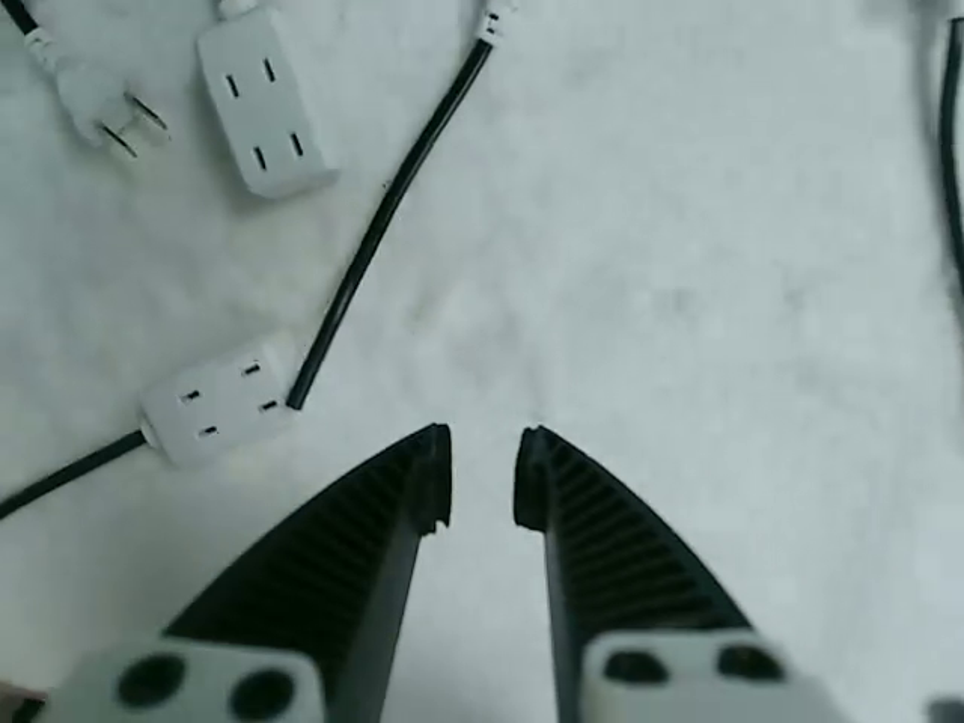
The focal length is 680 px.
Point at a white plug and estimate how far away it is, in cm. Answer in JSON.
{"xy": [268, 124], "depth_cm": 21.6}
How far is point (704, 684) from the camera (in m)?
0.072
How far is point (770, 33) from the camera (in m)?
0.204
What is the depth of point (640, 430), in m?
0.226
